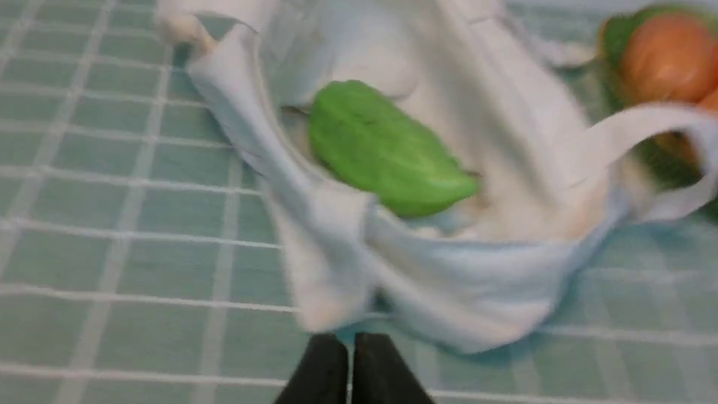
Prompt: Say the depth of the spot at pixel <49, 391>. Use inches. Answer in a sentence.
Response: The z-distance from the camera to the spot at pixel <49, 391> is 10.7 in.

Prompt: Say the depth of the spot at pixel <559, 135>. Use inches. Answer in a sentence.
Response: The z-distance from the camera to the spot at pixel <559, 135> is 14.6 in.

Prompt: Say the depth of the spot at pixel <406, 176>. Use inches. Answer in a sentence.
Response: The z-distance from the camera to the spot at pixel <406, 176> is 14.3 in.

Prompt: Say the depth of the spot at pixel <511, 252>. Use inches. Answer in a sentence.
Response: The z-distance from the camera to the spot at pixel <511, 252> is 12.3 in.

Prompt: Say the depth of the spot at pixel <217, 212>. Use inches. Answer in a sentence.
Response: The z-distance from the camera to the spot at pixel <217, 212> is 14.6 in.

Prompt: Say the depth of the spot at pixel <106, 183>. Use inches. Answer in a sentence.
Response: The z-distance from the camera to the spot at pixel <106, 183> is 14.2 in.

